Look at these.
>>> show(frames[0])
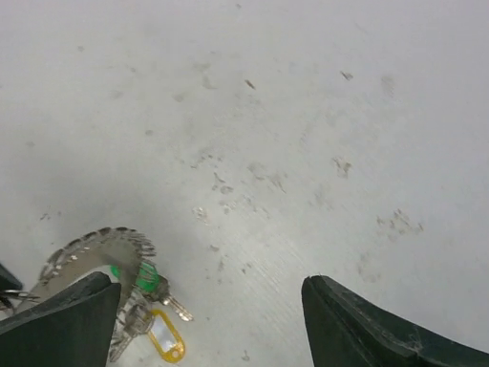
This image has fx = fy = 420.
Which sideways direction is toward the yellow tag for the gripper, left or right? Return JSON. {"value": "left"}
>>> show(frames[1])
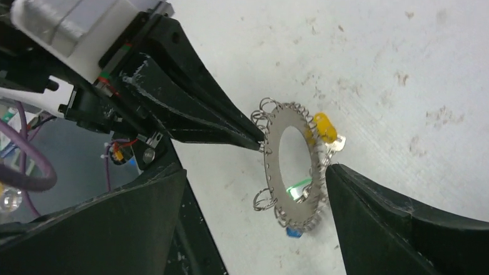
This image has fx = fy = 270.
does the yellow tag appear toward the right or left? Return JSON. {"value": "right"}
